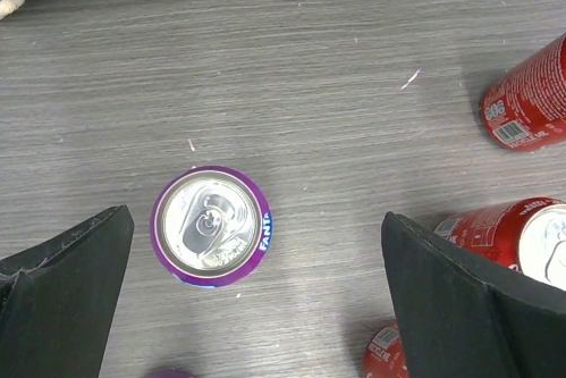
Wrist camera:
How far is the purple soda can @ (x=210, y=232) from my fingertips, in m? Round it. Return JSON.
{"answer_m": 0.08}
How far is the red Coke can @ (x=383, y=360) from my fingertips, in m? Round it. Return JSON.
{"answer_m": 0.18}
